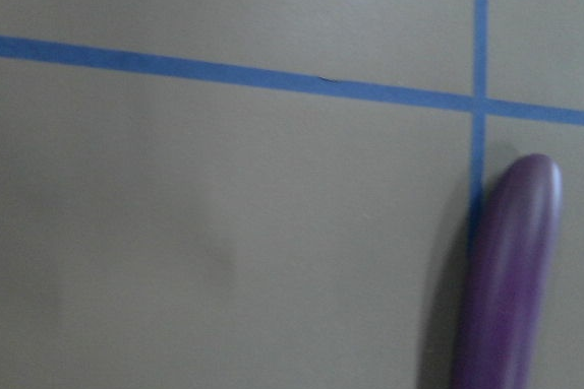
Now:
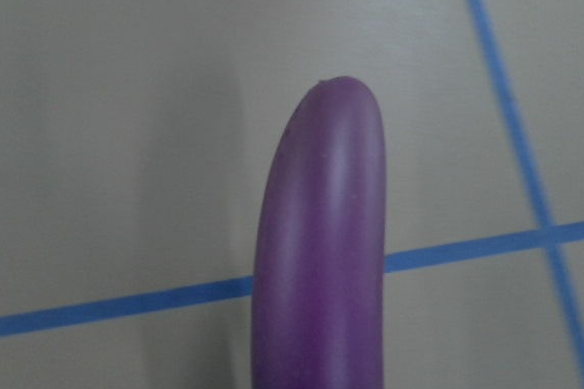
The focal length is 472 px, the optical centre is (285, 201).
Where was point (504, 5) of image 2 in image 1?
out of view
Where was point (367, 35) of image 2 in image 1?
out of view
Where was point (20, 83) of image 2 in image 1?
out of view
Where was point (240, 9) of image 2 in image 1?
out of view
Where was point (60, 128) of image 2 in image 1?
out of view
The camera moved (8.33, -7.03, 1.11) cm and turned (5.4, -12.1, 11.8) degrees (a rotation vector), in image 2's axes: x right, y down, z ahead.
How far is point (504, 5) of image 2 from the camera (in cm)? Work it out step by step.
In image 1: out of view, so can't triangulate
Estimated depth ≈ 27.5 cm
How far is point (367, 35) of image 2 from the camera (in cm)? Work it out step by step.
In image 1: out of view, so can't triangulate
Estimated depth ≈ 26.7 cm
